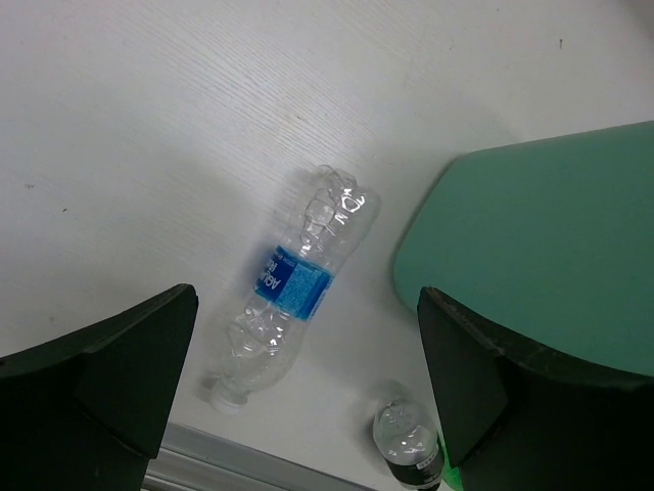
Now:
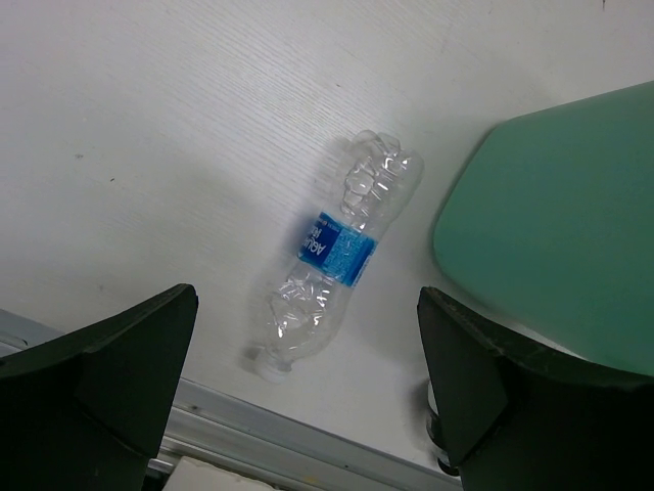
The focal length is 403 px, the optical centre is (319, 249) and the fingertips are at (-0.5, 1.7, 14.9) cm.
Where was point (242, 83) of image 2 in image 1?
[200, 114]
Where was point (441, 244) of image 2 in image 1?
[401, 277]
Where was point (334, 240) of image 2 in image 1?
[289, 275]
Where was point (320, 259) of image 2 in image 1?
[275, 294]
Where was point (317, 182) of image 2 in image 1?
[276, 213]
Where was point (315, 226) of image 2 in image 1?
[271, 259]
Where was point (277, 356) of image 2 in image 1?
[233, 387]
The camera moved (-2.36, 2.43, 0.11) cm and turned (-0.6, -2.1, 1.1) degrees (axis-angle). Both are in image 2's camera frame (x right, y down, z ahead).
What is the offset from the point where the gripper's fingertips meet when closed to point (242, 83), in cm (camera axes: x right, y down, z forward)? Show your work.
In image 1: (200, 114)
Lens distortion: small
Corrected for the turn = (200, 114) rotated by (0.6, 2.1, -1.1) degrees = (213, 113)
Shift in y = 113 - 83 = 30 px
Pixels from centre = 113 - 249 = -136 px
Depth = (focal length * move down - pixels from centre * move ahead) / shift = (403 * 2.43 - (-136) * 0.11) / 30 = (979.29 - (-14.96)) / 30 = 994.25 / 30 = 33.1 cm
Right of the camera = (x - centre x) * depth / focal length = (242 - 319) * 33.1 / 403 = -6.3 cm
Down from the camera = (y - centre y) * depth / focal length = (83 - 249) * 33.1 / 403 = -13.6 cm
From the fingertips = (right, down, depth) - fingertips = (-6.3, -13.6, 33.1) - (-0.5, 1.7, 14.9) = (-5.8, -15.3, 18.2) cm
Would the fingertips close on that exact spot? no
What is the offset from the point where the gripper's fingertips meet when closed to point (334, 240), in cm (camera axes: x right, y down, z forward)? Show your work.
In image 1: (289, 275)
Lens distortion: small
Corrected for the turn = (289, 275) rotated by (0.6, 2.1, -1.1) degrees = (304, 271)
Shift in y = 271 - 240 = 31 px
Pixels from centre = 271 - 249 = 22 px
Depth = (focal length * move down - pixels from centre * move ahead) / shift = (403 * 2.43 - 22 * 0.11) / 31 = (979.29 - 2.42) / 31 = 976.87 / 31 = 31.5 cm
Right of the camera = (x - centre x) * depth / focal length = (334 - 319) * 31.5 / 403 = 1.2 cm
Down from the camera = (y - centre y) * depth / focal length = (240 - 249) * 31.5 / 403 = -0.7 cm
From the fingertips = (right, down, depth) - fingertips = (1.2, -0.7, 31.5) - (-0.5, 1.7, 14.9) = (1.7, -2.4, 16.6) cm
Would the fingertips close on that exact spot? no
